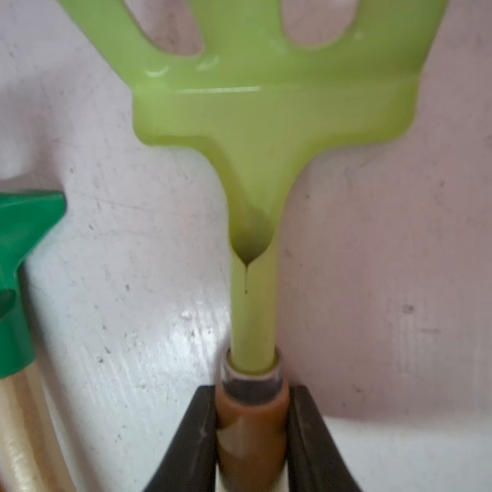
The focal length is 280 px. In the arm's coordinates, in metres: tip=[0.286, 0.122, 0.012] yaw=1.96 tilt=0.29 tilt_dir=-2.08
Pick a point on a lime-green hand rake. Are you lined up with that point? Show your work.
Lime-green hand rake: pixel (261, 119)
Spot straight below the gripper: (259, 403)
Offset right in the picture ≈ 0.000 m
Offset up in the picture ≈ 0.084 m
Picture right, in the arm's axes = (cos(yaw), sin(yaw)) = (cos(1.96), sin(1.96)) = (-0.379, 0.925)
Picture up, in the arm's axes = (-sin(yaw), cos(yaw)) = (-0.925, -0.379)
Move = offset right · picture right + offset up · picture up = 0.000 · (-0.379, 0.925) + 0.084 · (-0.925, -0.379) = (-0.078, -0.032) m
New position = tip + move = (0.286, 0.122) + (-0.078, -0.032) = (0.208, 0.090) m
Length of the move = √((-0.078)² + (-0.032)²) = 0.084 m
Lined up (within 0.02 m)? 0.084 ≥ 0.02, so no
